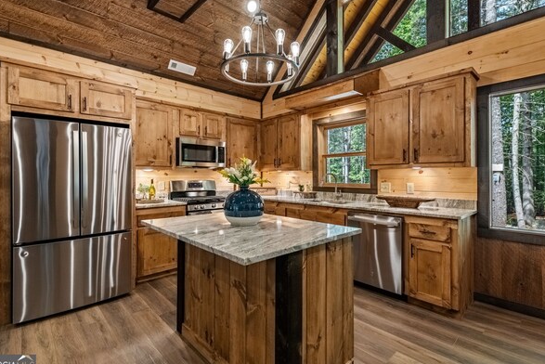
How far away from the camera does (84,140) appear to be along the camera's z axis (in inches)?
111

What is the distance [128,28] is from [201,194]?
2490 mm

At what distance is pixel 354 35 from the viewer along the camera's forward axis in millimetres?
4323

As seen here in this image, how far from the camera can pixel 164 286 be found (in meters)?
3.48

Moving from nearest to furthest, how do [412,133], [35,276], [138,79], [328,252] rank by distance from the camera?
[328,252] < [35,276] < [412,133] < [138,79]

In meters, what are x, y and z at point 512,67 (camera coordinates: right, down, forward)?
(2.33, -1.12, 2.78)

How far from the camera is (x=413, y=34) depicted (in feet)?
12.0

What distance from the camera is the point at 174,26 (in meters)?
3.84

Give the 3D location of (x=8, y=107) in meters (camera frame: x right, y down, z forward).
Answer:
(-2.35, -0.67, 2.57)

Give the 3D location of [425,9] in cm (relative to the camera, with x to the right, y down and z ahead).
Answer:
(187, -210, 348)

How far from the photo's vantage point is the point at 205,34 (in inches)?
162

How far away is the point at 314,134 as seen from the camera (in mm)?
4720

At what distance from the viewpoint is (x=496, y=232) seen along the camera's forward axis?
291 cm

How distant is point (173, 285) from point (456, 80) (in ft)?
12.5

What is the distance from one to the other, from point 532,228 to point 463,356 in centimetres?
154

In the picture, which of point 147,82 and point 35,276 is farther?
point 147,82

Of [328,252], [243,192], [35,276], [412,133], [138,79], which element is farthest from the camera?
[138,79]

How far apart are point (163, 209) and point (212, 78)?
7.69ft

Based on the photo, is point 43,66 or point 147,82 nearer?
point 43,66

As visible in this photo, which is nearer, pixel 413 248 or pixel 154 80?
pixel 413 248

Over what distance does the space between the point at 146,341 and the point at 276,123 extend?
3778 millimetres

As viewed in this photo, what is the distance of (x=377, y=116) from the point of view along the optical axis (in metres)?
3.52

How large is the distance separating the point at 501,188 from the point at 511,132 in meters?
0.57
